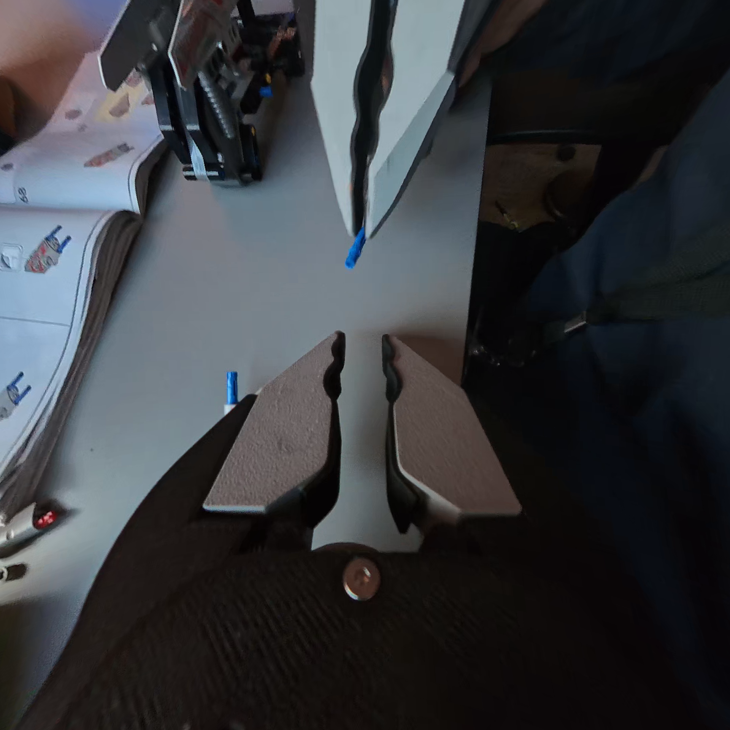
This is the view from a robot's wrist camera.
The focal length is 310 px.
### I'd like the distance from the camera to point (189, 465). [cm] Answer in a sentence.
The distance from the camera to point (189, 465) is 7.3 cm.

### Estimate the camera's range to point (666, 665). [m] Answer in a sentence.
In this image, the depth of point (666, 665) is roughly 0.121 m.

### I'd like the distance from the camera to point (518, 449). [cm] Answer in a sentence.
Looking through the camera, point (518, 449) is about 7.8 cm away.

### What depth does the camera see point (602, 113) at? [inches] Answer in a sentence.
Point (602, 113) sits 11.3 in from the camera.

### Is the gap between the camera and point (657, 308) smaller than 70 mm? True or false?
False

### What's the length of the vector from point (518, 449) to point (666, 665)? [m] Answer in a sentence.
The straight-line distance between point (518, 449) and point (666, 665) is 0.133 m.

